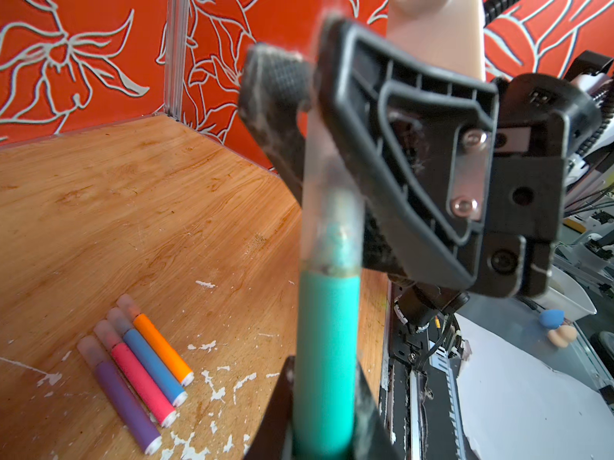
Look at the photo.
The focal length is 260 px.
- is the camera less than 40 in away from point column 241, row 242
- yep
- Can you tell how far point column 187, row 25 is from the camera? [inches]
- approx. 26.0 in
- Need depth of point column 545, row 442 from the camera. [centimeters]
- approx. 40.8 cm
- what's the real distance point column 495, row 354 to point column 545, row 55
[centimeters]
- approx. 55.9 cm
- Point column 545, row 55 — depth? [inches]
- approx. 18.9 in
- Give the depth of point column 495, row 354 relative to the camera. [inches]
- approx. 19.9 in
